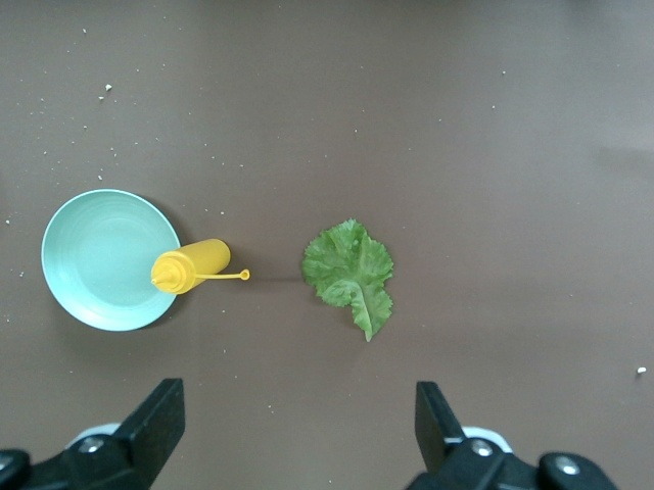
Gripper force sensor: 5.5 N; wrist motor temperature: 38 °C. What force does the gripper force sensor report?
5.5 N
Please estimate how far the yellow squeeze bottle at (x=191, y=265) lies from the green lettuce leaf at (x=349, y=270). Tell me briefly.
About 22.0 centimeters, straight-line.
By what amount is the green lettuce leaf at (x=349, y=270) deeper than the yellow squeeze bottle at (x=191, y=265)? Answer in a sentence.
That's about 13.5 centimeters.
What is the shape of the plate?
Round
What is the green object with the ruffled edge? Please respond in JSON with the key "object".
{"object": "lettuce leaf"}
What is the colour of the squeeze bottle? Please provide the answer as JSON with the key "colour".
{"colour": "yellow"}
